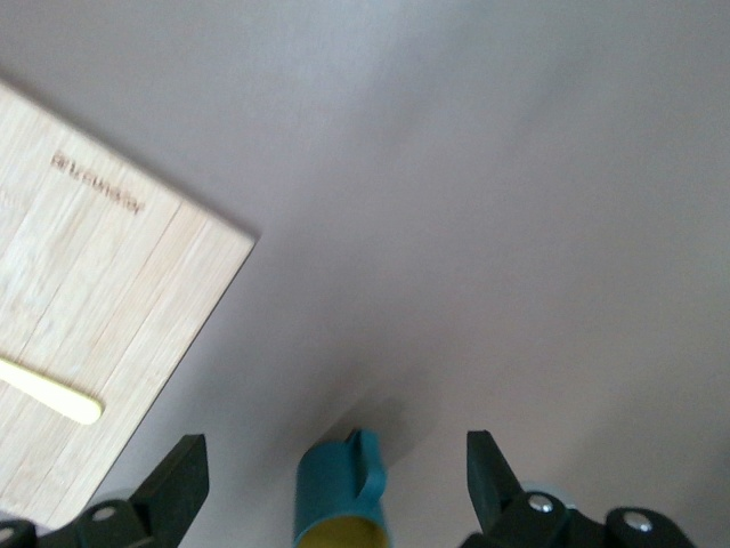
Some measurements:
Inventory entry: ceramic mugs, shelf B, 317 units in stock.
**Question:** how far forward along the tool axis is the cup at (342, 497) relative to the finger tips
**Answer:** around 0.161 m

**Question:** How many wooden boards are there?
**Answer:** There is one wooden board.

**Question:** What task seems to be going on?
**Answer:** The gripper seems to be reaching to pick up a blue mug.

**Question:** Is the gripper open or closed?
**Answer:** It's open.

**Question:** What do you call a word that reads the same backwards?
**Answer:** A palindrome.

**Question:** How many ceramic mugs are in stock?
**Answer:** There are 317 units in stock.

